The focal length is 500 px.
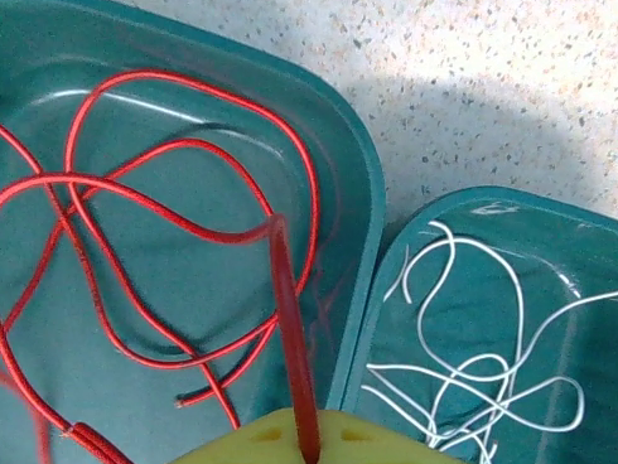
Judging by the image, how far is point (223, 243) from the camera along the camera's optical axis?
0.749ft

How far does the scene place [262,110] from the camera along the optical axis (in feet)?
0.666

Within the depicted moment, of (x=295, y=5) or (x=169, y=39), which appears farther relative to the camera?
(x=295, y=5)

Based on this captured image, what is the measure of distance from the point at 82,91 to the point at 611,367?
0.940ft

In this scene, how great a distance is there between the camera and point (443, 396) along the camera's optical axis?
0.254 m

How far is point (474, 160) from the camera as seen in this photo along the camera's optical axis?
262mm

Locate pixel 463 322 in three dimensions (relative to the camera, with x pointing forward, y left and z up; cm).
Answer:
(25.7, -8.1, -4.7)

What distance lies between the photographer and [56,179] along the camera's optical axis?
199mm

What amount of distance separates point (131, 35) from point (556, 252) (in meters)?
0.220

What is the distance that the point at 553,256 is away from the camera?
0.849ft

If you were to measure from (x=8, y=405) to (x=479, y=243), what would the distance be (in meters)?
0.232

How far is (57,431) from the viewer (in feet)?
0.696

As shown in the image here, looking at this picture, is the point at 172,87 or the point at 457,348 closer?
the point at 172,87

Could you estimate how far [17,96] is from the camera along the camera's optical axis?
0.643 feet

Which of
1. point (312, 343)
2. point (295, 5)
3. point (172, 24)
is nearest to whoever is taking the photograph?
point (172, 24)

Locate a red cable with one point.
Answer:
[294,312]

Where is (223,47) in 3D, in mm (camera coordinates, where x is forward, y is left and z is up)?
(167, 28, 62)

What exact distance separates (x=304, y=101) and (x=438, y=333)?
141mm
